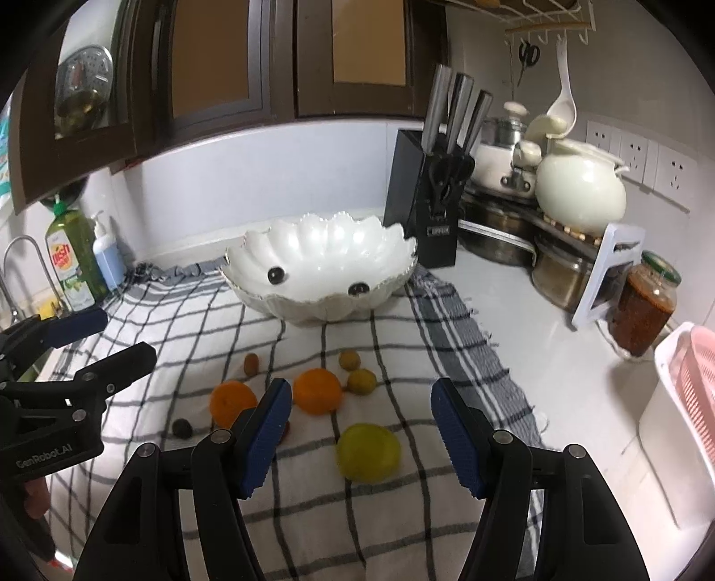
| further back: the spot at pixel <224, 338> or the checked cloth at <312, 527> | The spot at pixel <224, 338> |
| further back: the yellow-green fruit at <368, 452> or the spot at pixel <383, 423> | The spot at pixel <383, 423> |
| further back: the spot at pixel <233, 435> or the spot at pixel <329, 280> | The spot at pixel <329, 280> |
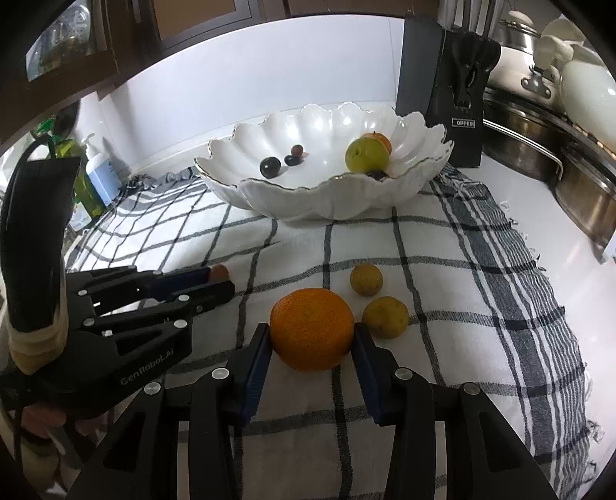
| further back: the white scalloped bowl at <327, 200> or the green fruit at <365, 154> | The green fruit |
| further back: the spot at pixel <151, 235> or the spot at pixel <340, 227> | The spot at pixel <151, 235> |
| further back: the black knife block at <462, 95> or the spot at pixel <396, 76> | The spot at pixel <396, 76> |
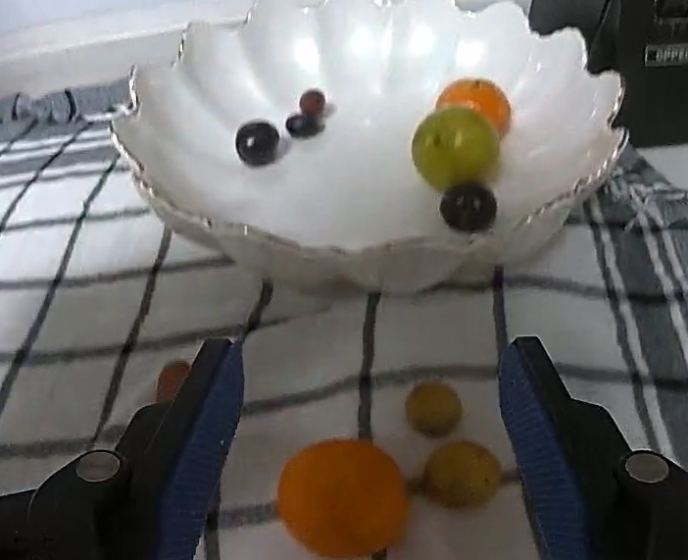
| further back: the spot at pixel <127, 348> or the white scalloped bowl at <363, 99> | The white scalloped bowl at <363, 99> |
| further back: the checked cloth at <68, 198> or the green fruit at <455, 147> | The checked cloth |
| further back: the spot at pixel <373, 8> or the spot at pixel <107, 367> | The spot at pixel <373, 8> |
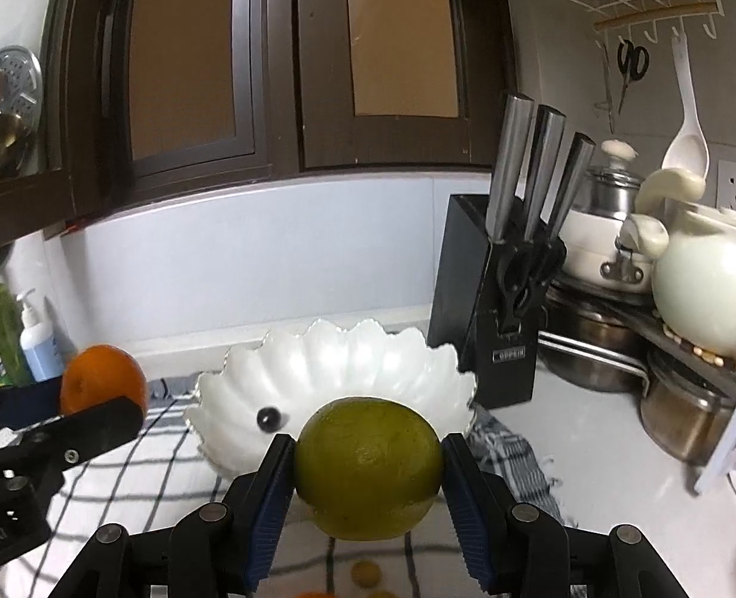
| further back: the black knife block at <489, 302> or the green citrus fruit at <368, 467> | The black knife block |
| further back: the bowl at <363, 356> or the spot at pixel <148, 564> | The bowl at <363, 356> |
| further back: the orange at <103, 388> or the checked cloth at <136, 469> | The checked cloth |
